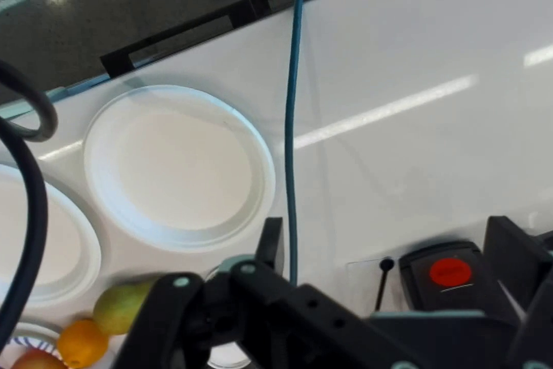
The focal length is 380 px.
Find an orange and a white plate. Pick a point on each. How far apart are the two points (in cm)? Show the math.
Orange: at (81, 345), depth ≈ 53.4 cm
White plate: at (179, 165), depth ≈ 46.3 cm
Gap across the image ≈ 30.0 cm
Depth gap = 53.4 - 46.3 = 7.1 cm
Straight-line distance = √(gap across the image² + depth gap²) = √(30.0² + 7.1²) = 30.8 cm
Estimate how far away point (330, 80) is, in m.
0.428
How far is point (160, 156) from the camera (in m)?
0.456
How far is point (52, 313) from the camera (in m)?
0.557
